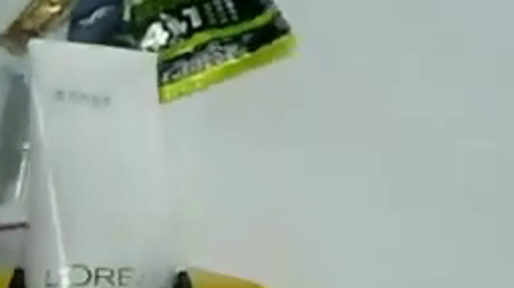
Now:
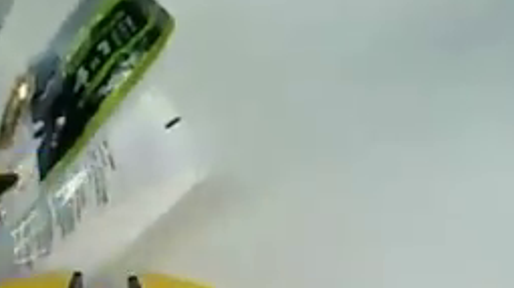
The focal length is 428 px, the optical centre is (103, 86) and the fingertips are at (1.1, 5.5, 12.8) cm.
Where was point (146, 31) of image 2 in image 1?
[252, 26]
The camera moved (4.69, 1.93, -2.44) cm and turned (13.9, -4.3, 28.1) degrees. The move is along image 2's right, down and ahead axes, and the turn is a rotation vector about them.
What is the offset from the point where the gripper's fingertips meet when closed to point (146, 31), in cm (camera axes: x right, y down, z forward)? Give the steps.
Match in image 1: (252, 26)
Lens distortion: small
With the camera's turn undone = (252, 26) rotated by (-13.9, 4.3, -28.1) degrees = (262, 55)
Parallax in x = 262 - 146 = 116 px
Pixels from centre = 262 - 103 = 159 px
Depth = (focal length * move right - pixels from centre * move ahead) / parallax = (428 * 4.69 - 159 * (-2.44)) / 116 = (2007.32 - (-387.96)) / 116 = 2395.28 / 116 = 20.6 cm
Right of the camera = (x - centre x) * depth / focal length = (146 - 103) * 20.6 / 428 = 2.1 cm
Down from the camera = (y - centre y) * depth / focal length = (31 - 86) * 20.6 / 428 = -2.6 cm
Offset = (right, down, depth) - fingertips = (2.1, -2.6, 20.6) - (1.1, 5.5, 12.8) = (1.0, -8.1, 7.8) cm
Would closing now pinch that exact spot? no
